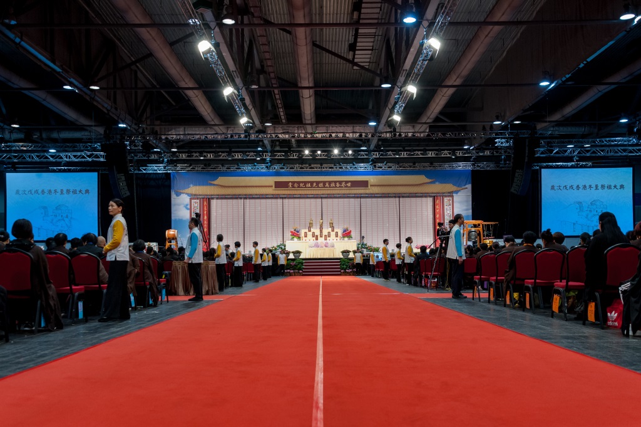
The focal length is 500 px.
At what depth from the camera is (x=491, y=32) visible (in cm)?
938

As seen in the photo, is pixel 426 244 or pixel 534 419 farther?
pixel 426 244

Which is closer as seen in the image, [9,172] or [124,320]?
[124,320]

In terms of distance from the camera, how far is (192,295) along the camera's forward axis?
10.3m

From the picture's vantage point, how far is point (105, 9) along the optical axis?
1012 centimetres

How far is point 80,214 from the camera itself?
18422 millimetres

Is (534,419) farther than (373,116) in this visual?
No

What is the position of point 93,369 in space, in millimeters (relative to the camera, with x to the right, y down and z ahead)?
(-1350, 923, 2947)

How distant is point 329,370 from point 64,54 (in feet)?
33.7

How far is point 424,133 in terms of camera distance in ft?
56.2

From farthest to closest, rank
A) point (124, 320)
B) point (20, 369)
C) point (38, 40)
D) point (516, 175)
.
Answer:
point (516, 175) > point (38, 40) > point (124, 320) > point (20, 369)

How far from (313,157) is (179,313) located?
14860 millimetres

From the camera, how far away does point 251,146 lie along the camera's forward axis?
21516mm

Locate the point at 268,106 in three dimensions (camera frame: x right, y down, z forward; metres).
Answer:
(-1.75, -3.63, 16.80)

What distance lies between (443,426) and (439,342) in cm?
195

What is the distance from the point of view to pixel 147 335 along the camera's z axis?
434 cm

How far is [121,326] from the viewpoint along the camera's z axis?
511 centimetres

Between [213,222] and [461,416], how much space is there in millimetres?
24178

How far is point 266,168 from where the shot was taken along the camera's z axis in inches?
868

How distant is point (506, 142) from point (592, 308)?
14.0 metres

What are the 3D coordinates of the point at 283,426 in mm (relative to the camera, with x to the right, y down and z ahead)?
(-137, 798, 1857)

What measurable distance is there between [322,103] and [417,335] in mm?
14385

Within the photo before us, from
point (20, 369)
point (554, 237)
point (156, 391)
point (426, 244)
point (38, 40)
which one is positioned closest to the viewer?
point (156, 391)
